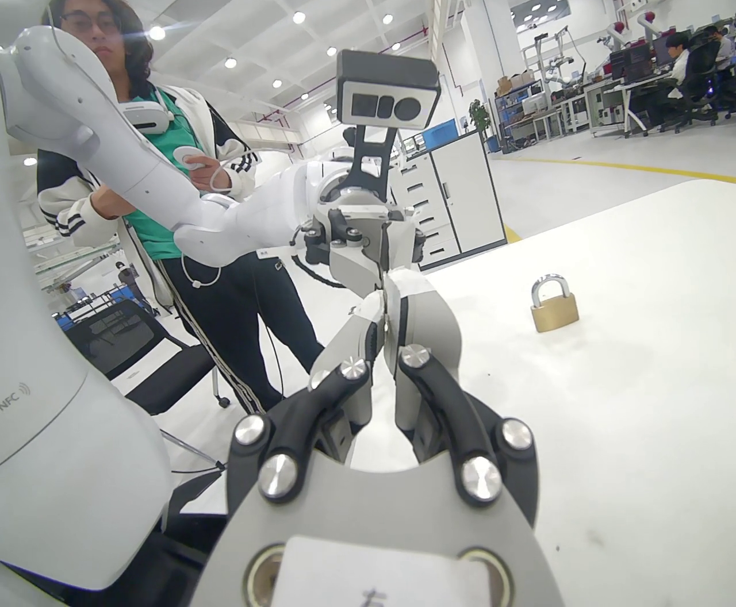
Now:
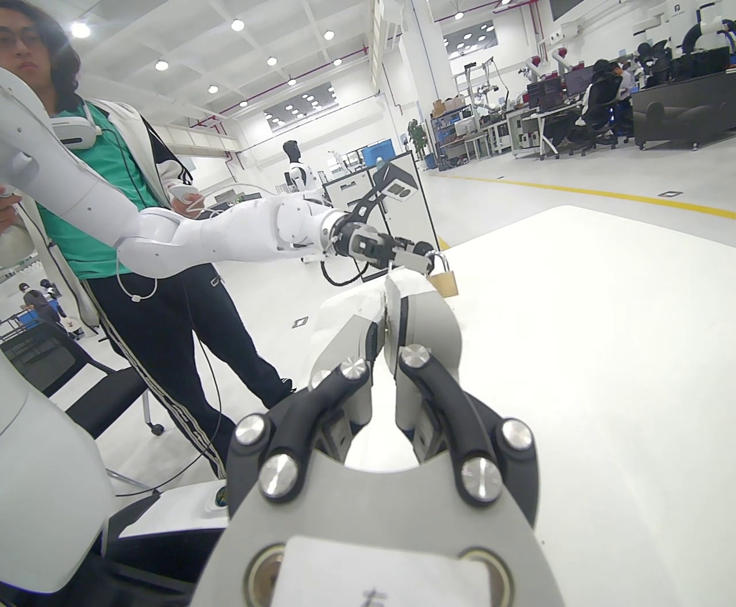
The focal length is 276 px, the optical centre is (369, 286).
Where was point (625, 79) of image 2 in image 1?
[725, 46]
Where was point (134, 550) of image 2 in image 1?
[194, 527]
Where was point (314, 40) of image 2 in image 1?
[373, 26]
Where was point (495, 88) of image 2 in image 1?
[570, 60]
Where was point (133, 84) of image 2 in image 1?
[203, 83]
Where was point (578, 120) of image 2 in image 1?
[673, 92]
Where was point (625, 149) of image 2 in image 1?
[727, 125]
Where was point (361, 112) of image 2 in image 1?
hidden
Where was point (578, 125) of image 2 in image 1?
[672, 97]
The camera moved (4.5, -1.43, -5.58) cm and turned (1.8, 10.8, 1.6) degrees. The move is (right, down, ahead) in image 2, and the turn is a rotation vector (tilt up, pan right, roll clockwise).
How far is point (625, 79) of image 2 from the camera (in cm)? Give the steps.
Same point in image 1: (725, 46)
Lens distortion: too large to triangulate
Estimated depth: about 348.4 cm
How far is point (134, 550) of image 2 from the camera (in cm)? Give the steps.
Same point in image 1: (194, 527)
Lens distortion: too large to triangulate
Estimated depth: about 56.3 cm
